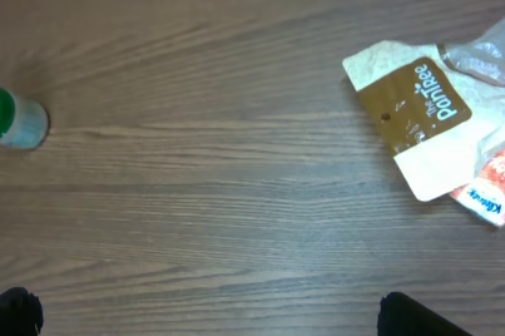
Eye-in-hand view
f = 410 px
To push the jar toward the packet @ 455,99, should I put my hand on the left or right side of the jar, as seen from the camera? left
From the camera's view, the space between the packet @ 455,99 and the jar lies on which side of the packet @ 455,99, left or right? left
